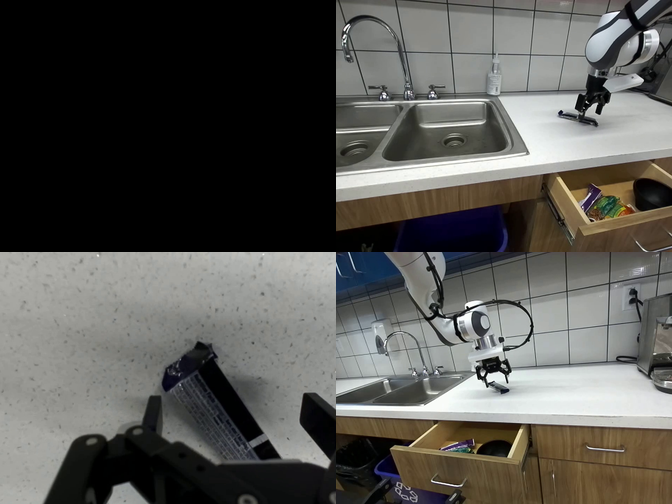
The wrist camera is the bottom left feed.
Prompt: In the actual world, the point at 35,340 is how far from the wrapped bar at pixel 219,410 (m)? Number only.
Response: 0.142

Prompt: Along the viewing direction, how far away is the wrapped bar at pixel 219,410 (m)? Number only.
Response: 0.177

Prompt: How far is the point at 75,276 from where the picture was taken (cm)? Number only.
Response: 17.3

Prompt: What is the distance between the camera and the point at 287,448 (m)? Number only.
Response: 0.202

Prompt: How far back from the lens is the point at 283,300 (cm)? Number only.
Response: 16.0

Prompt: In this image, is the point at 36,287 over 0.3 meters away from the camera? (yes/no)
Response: No

